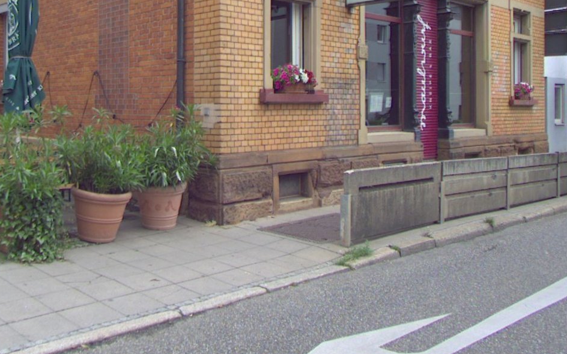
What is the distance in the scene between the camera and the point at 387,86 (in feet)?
36.8

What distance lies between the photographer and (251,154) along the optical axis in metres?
8.01

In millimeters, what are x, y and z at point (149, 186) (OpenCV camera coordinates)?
(-1618, 131, 7126)

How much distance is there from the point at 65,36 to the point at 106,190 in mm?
4874

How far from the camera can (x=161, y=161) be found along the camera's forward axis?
6.99 metres

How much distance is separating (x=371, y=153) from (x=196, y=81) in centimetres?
352

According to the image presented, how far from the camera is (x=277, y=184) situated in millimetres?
8429

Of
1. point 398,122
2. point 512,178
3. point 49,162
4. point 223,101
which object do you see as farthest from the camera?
point 398,122

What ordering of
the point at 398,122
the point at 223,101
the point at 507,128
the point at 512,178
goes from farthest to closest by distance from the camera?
the point at 507,128 > the point at 398,122 > the point at 512,178 > the point at 223,101

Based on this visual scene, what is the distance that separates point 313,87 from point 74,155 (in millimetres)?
3936

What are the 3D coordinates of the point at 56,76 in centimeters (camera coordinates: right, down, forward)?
(-414, -174, 1037)

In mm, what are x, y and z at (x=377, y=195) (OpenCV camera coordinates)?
(1027, 189, 7185)

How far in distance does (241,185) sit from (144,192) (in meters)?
1.32

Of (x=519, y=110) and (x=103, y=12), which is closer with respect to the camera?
(x=103, y=12)

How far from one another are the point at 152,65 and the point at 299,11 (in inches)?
93.2

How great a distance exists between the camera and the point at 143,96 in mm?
8709

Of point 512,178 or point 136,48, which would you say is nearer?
point 136,48

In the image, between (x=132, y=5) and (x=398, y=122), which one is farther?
(x=398, y=122)

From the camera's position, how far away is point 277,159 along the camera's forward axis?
839cm

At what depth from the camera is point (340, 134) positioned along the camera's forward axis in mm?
9598

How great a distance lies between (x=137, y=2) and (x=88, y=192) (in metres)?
3.56

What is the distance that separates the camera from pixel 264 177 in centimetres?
818

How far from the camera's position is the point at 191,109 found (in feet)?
24.8
